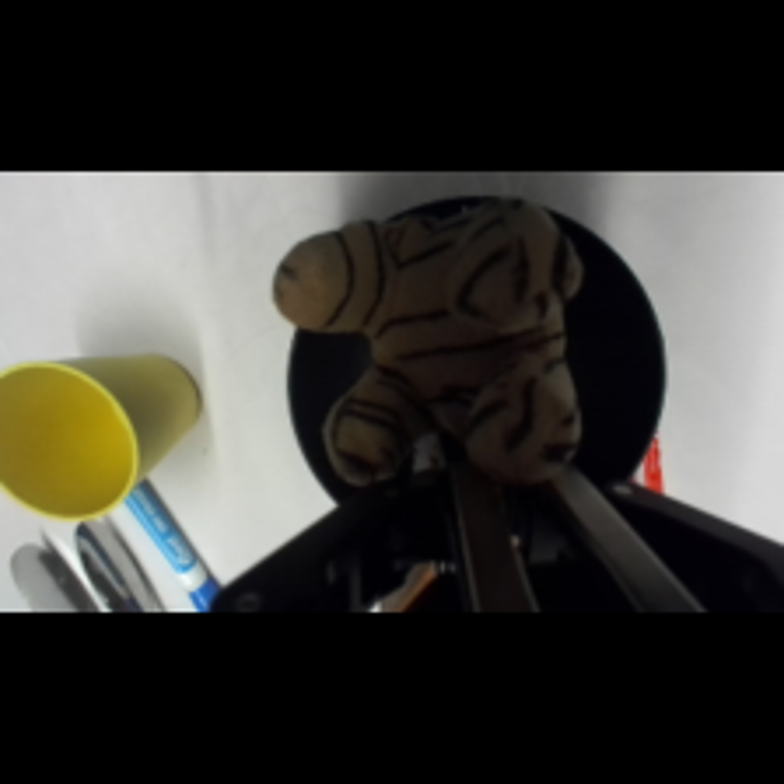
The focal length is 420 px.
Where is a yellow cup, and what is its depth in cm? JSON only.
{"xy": [78, 435], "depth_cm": 24.4}
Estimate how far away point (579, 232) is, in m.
0.187
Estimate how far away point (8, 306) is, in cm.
26.1
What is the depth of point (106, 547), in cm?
28.9
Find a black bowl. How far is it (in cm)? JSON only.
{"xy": [617, 348], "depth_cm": 20.5}
